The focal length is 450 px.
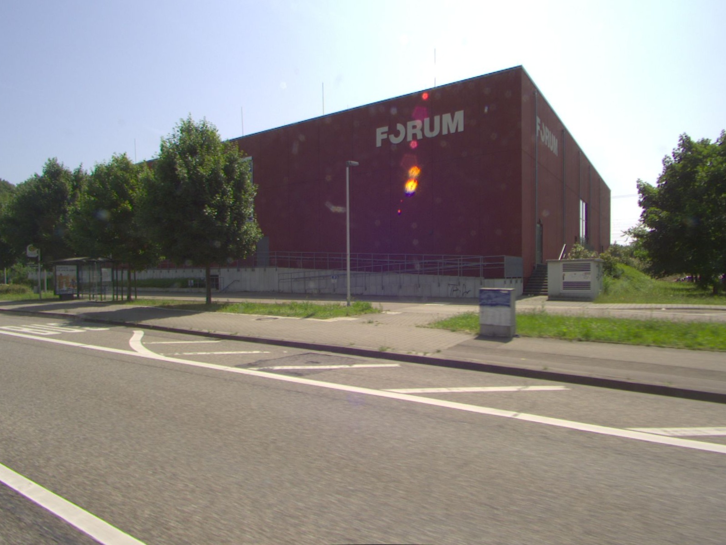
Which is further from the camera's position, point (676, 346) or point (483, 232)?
point (483, 232)

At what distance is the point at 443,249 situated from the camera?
87.9ft

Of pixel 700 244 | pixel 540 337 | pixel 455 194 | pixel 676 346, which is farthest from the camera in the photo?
pixel 455 194

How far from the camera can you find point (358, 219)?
3041 centimetres

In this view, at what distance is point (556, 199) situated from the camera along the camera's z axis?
31469 millimetres

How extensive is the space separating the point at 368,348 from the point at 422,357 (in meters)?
1.48

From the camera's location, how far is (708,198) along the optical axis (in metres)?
21.2

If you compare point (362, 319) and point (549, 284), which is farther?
point (549, 284)

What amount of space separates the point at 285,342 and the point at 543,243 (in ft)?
72.9

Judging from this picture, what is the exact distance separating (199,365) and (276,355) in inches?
65.0

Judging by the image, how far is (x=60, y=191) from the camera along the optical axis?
29.0 m

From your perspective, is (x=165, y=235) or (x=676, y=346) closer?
(x=676, y=346)

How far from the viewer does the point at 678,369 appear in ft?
22.7

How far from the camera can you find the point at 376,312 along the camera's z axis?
16391mm

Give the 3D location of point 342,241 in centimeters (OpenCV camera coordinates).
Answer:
(-141, -206, 3120)

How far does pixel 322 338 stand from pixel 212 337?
365 centimetres

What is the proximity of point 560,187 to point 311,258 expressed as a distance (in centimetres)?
1891

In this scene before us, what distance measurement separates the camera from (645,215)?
25671 millimetres

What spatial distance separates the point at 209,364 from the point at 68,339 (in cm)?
617

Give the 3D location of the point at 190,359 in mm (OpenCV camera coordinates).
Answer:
(-3422, 1671, 8978)

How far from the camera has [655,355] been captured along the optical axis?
7917 millimetres

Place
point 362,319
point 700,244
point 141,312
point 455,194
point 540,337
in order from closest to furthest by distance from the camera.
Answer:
1. point 540,337
2. point 362,319
3. point 141,312
4. point 700,244
5. point 455,194

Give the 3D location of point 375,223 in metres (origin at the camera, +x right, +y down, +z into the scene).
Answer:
(0.83, -3.14, 29.63)
